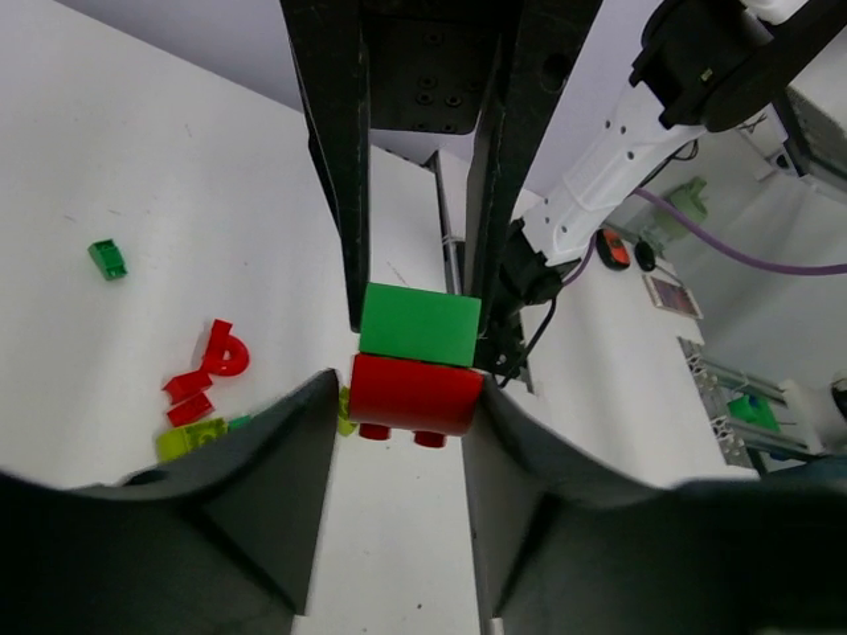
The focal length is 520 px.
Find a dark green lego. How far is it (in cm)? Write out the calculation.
Pixel: (103, 252)
Edges: (98, 242), (119, 276)
Span in the image = √((119 − 98)² + (276 − 242)²) = 40 px
Actual span ≈ 3.4 cm
Distance = focal length × actual span / span in the image = 520 × 3.4 / 40 = 44.2 cm
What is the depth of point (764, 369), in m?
1.115
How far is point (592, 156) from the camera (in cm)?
46.9
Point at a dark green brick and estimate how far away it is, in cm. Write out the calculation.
Pixel: (418, 324)
Edges: (363, 317), (476, 333)
Span in the image = √((476 − 363)² + (333 − 317)²) = 114 px
Actual span ≈ 3.1 cm
Distance = focal length × actual span / span in the image = 520 × 3.1 / 114 = 14.1 cm
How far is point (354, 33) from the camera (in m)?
0.120
